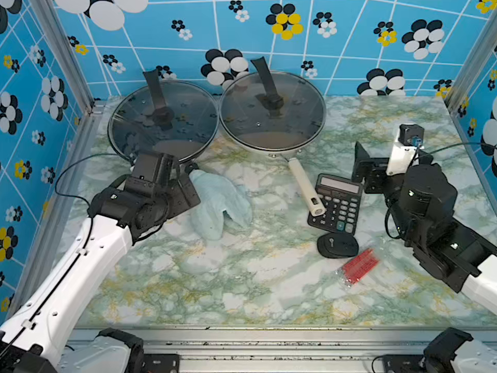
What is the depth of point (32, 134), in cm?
98.6
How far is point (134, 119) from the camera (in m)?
1.220
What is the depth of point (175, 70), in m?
1.166
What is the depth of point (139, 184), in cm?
60.9
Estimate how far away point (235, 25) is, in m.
1.057
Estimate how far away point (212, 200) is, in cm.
86.2
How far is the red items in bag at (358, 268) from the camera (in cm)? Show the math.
Actual span ≈ 10.4 cm
Opposite edges: (341, 281), (375, 255)
Apparent span = √((375 - 341)² + (281 - 255)²) = 43 px
Focal length ≈ 380 px
Depth = focal length × actual span / apparent span = 380 × 10.4 / 43 = 91.9 cm
